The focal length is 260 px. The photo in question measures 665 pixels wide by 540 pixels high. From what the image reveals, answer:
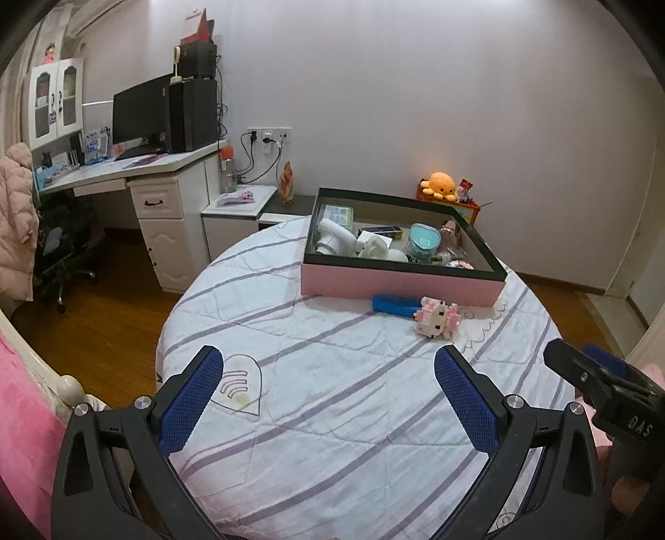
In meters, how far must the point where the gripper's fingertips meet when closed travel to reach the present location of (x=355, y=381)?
0.120

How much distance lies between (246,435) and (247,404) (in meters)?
0.030

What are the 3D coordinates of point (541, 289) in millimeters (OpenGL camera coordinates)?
(1803, -134, -1585)

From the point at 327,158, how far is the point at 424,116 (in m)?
0.597

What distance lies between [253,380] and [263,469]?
0.086 m

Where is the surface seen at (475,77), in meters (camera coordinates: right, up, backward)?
(0.819, 1.082, -0.911)

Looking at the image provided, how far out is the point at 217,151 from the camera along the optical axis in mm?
1174

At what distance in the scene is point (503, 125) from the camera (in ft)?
3.420

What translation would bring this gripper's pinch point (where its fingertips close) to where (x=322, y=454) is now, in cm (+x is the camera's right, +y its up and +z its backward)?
(-0.3, -10.9, -3.6)

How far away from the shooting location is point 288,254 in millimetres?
384

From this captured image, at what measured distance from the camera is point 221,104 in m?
1.128

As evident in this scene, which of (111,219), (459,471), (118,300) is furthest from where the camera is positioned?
(111,219)

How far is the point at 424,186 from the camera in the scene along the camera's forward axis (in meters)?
1.207

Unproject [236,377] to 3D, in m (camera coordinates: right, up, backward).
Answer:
(-0.084, -0.097, -0.216)

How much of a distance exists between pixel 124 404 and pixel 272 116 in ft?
5.201

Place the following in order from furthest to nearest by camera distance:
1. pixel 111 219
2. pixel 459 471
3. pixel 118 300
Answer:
pixel 111 219 → pixel 118 300 → pixel 459 471

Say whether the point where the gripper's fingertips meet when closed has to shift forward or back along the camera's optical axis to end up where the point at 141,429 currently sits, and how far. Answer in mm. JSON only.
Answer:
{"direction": "back", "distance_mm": 81}

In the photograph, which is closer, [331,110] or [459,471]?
[459,471]

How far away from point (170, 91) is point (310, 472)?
1.374 metres

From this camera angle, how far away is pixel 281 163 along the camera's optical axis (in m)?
1.341

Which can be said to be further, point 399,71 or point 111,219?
point 111,219

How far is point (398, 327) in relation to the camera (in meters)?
0.288

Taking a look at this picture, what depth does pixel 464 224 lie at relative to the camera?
42.4 cm

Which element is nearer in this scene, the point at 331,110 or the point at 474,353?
the point at 474,353

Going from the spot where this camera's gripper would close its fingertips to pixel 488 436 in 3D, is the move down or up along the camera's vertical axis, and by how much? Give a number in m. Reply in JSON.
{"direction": "down", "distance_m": 0.017}

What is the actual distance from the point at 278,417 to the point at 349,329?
127 millimetres

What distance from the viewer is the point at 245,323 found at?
0.883ft
